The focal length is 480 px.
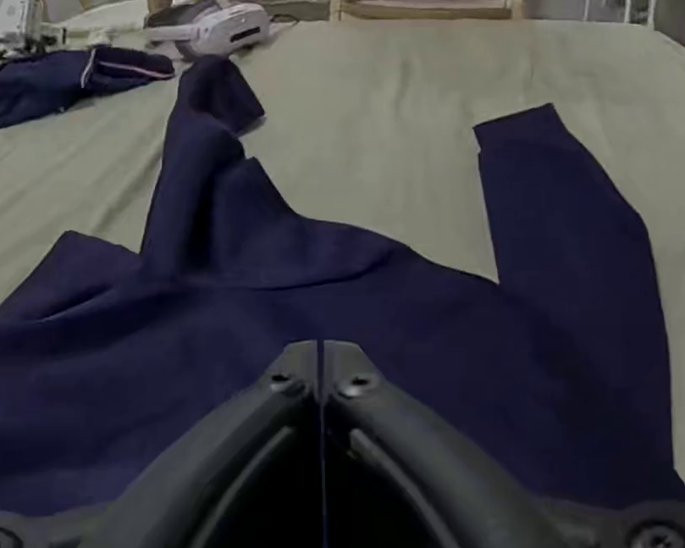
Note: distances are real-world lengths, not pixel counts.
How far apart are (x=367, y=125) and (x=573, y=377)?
37.7 cm

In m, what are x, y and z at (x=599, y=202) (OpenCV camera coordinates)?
(0.225, -0.052, 0.385)

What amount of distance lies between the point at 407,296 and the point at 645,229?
0.217 metres

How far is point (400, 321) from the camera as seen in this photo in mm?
319

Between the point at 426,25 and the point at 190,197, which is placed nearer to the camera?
the point at 190,197

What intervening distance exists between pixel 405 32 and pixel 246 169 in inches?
22.94

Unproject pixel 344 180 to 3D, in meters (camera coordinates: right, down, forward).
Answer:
(0.002, -0.091, 0.466)

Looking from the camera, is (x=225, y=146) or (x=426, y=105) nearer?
(x=225, y=146)

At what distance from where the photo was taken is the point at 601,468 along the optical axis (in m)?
0.233

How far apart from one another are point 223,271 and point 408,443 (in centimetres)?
28.9

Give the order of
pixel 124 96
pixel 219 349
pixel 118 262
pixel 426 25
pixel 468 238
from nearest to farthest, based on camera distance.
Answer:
pixel 219 349
pixel 118 262
pixel 468 238
pixel 124 96
pixel 426 25

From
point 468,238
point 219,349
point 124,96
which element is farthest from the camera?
point 124,96

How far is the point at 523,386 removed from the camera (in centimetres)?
27.7

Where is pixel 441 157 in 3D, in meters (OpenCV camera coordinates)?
(0.104, -0.117, 0.483)

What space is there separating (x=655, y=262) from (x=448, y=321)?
193mm

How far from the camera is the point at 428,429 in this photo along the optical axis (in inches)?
3.25

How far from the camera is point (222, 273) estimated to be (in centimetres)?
34.9

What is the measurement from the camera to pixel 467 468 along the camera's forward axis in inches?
2.88

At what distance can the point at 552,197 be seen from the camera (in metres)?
0.397

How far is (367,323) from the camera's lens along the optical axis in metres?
0.319

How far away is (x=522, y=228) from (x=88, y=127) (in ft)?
1.881

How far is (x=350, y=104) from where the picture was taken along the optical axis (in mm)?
587

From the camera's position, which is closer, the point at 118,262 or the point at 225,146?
the point at 118,262
